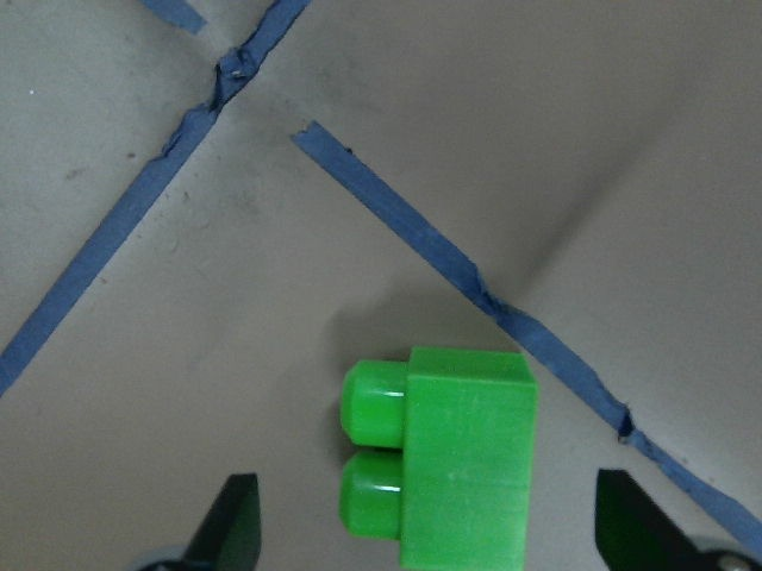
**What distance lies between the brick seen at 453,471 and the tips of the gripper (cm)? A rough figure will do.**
1 centimeter.

